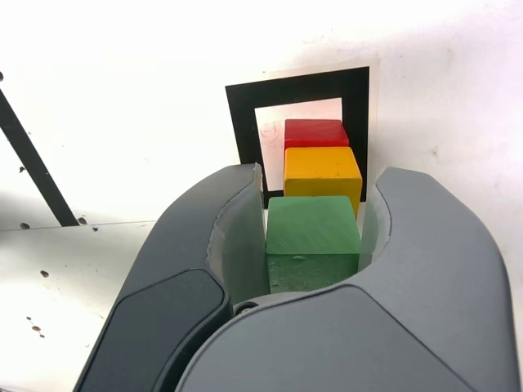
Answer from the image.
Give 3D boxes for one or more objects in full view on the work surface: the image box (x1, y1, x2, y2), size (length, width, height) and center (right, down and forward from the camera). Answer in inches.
1. red block: [284, 119, 349, 149], [1.5, 0.3, 1.5], [1.4, -1.7, 8.4] in

